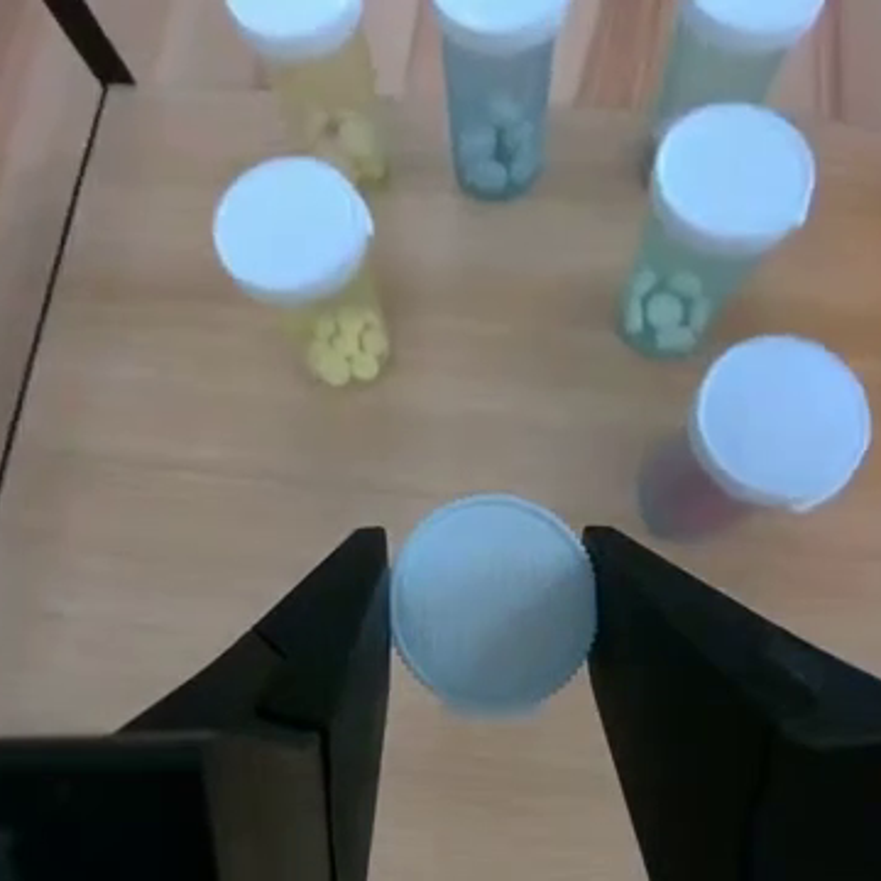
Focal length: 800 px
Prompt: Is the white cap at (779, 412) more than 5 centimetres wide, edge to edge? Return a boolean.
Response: False

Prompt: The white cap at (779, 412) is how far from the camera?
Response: 12.2 centimetres

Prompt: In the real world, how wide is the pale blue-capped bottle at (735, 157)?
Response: 2.1 centimetres

